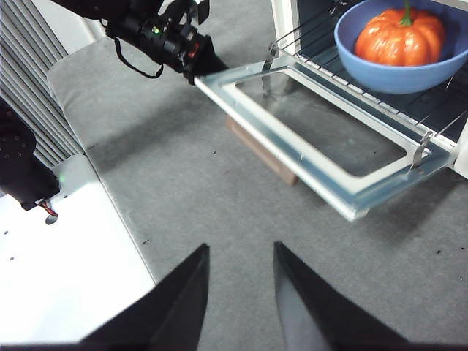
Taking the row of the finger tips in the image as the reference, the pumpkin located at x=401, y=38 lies above it.
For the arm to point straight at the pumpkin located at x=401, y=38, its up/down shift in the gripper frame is 7.9 centimeters up.
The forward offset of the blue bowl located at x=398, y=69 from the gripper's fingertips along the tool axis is 20.1 centimeters.
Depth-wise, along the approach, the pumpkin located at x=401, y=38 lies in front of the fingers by 24.1 centimeters.
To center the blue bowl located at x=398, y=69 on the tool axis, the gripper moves 13.9 centimeters right and 5.3 centimeters up.
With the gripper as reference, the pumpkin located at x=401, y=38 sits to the right.
